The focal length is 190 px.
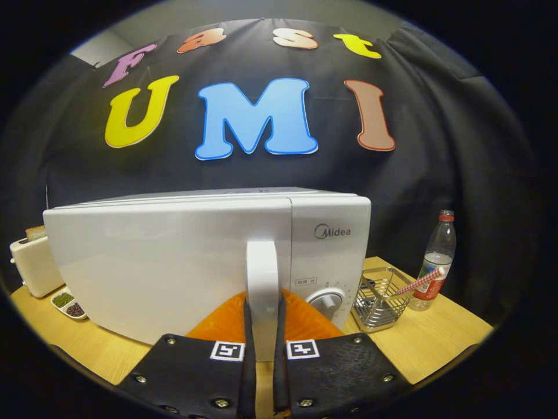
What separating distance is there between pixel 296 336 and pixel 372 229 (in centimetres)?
49.1

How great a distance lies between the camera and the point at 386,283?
0.290 m

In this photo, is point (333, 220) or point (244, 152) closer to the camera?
point (333, 220)

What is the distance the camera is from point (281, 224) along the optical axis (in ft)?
0.420

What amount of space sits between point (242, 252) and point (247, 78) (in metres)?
0.596

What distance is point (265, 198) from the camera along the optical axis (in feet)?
0.426

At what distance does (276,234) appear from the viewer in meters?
0.128

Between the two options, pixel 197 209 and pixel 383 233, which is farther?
pixel 383 233

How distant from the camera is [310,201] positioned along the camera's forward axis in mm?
131

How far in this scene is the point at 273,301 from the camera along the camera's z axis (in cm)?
10.8

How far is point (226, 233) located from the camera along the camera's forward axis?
123 mm

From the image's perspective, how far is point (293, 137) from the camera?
1.519 feet

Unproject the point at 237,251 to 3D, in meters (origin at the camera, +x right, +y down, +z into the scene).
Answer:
(-0.028, 0.033, 0.125)

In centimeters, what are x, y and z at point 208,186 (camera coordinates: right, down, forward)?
(-18.2, -7.0, 46.7)

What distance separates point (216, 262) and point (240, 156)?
39.7 centimetres

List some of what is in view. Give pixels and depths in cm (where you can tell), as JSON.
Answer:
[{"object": "upright white door handle", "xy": [262, 279], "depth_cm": 10.7}, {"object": "wire basket", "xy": [379, 297]}, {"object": "striped straw", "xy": [419, 282], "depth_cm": 18.5}, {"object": "water bottle", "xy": [437, 259]}, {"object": "wooden table", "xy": [440, 343]}, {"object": "white toaster", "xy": [33, 265]}]

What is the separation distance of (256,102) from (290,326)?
56.0cm

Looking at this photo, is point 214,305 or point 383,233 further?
point 383,233
